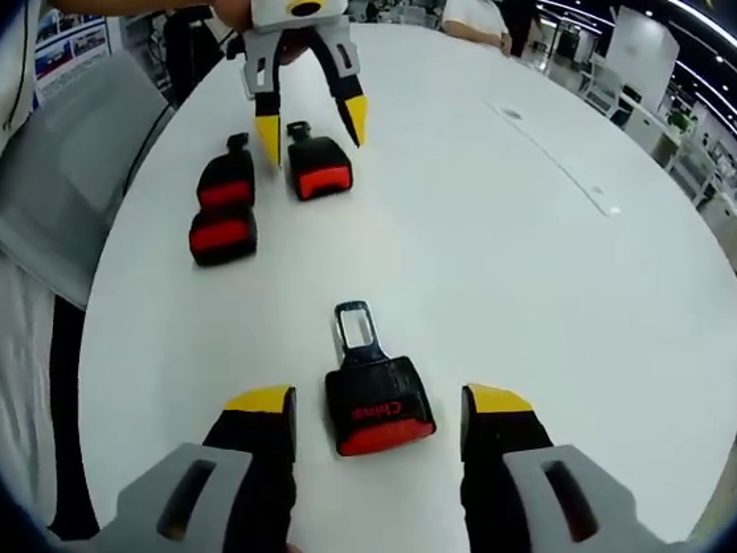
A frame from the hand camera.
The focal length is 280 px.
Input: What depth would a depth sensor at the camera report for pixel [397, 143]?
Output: 32.2 cm.
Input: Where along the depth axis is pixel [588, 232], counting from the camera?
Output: 25.4 cm.
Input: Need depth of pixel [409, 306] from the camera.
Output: 19.0 cm.
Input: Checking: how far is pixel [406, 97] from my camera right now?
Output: 43.5 cm.
